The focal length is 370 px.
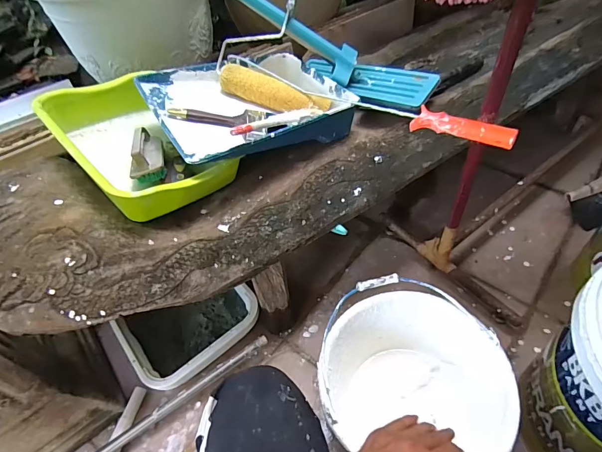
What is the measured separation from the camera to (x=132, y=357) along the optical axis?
0.77 metres

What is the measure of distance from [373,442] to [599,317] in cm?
31.6

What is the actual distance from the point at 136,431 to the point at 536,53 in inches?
47.47

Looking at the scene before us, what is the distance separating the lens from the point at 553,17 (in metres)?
0.99

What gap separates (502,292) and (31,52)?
6.233 ft

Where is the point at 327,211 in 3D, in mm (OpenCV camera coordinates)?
(49, -27, 687)

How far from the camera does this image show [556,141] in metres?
1.15

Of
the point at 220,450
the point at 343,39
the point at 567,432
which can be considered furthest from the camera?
the point at 343,39

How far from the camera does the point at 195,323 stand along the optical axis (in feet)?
2.84

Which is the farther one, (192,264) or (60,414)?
(60,414)

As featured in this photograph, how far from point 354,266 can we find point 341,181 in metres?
0.32

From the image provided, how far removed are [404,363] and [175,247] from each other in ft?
1.61

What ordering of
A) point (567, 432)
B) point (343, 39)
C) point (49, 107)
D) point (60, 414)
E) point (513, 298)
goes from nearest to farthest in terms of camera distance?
point (567, 432) → point (49, 107) → point (60, 414) → point (513, 298) → point (343, 39)

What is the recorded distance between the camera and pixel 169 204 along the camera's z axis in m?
0.62

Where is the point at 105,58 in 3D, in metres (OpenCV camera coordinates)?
(-0.415, -0.356, 0.785)

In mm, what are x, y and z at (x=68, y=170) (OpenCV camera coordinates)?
(-408, -96, 647)

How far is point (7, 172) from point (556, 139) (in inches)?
55.61

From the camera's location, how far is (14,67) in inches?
58.52

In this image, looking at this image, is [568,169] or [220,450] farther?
[568,169]

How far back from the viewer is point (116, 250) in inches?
22.16

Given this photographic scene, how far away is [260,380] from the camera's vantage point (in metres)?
0.55

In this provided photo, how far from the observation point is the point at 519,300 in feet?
2.75
